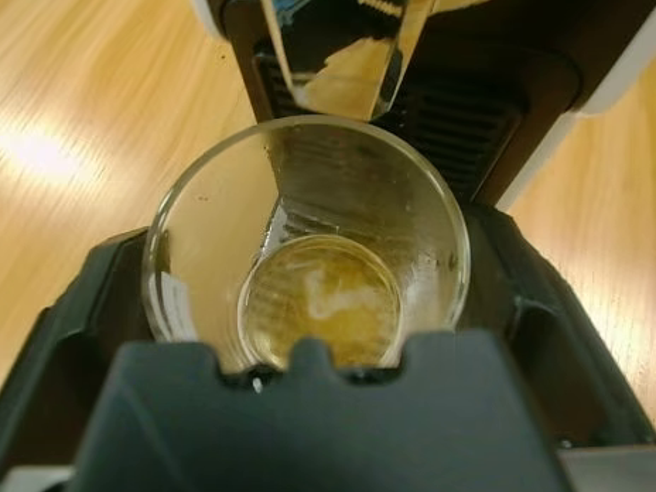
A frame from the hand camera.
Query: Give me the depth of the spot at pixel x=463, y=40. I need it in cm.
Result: 9.3 centimetres
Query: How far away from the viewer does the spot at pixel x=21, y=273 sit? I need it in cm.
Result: 21.0 centimetres
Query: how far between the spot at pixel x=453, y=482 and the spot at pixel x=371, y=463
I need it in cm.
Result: 0.8 centimetres
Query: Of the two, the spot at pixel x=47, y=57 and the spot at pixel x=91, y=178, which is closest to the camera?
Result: the spot at pixel x=91, y=178
